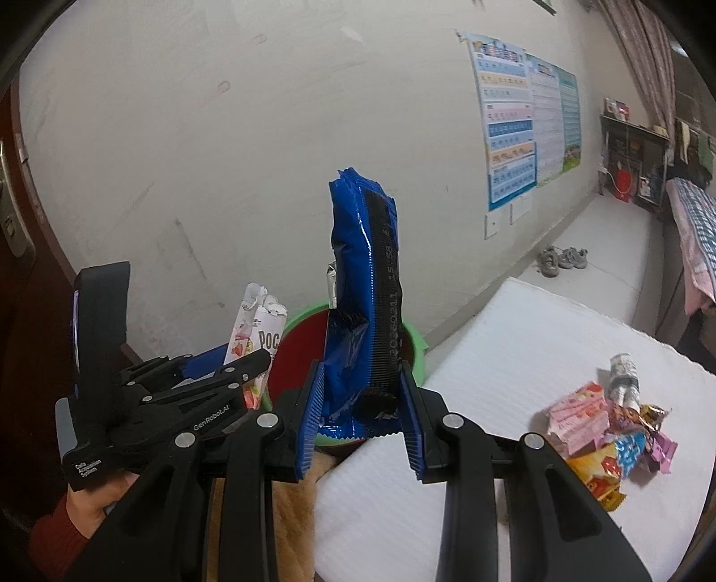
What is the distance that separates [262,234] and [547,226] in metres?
1.327

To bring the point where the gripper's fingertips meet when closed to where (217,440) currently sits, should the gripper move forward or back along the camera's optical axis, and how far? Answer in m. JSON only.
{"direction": "back", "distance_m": 0.061}

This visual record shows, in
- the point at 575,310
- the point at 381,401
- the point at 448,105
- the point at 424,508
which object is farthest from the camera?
the point at 448,105

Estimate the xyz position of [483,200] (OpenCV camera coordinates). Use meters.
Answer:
(0.386, -0.314, 0.747)

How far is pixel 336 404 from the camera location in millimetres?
110

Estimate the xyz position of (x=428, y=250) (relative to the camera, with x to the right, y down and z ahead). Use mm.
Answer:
(185, -139, 710)

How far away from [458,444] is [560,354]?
1.189 ft

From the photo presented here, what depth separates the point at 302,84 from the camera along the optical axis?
0.358m

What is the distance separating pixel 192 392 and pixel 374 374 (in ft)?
0.355

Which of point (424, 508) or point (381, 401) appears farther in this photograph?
point (424, 508)

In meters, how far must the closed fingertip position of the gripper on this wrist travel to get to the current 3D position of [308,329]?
0.350

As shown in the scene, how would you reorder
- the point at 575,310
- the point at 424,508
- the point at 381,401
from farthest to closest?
the point at 575,310 > the point at 424,508 > the point at 381,401

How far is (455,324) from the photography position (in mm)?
949

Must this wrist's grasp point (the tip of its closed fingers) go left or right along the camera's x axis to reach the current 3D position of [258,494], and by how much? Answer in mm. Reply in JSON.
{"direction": "left", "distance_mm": 24}

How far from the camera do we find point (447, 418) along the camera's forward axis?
0.250 ft

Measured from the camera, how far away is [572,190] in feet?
3.883

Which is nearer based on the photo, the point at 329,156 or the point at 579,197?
the point at 329,156

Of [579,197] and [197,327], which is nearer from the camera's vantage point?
[197,327]

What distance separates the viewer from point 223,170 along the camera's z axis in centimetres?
37.2

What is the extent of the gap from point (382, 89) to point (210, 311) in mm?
556

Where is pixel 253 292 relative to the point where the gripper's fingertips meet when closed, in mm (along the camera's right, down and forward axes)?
(-90, -45, 91)

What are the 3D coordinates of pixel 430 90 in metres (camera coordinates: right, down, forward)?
(0.166, -0.487, 0.480)

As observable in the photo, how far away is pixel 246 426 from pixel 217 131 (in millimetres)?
445

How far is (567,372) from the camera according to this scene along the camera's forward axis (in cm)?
29.0

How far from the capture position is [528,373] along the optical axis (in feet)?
1.022

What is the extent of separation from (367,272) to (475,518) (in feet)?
0.309

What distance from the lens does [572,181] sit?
1.135 m
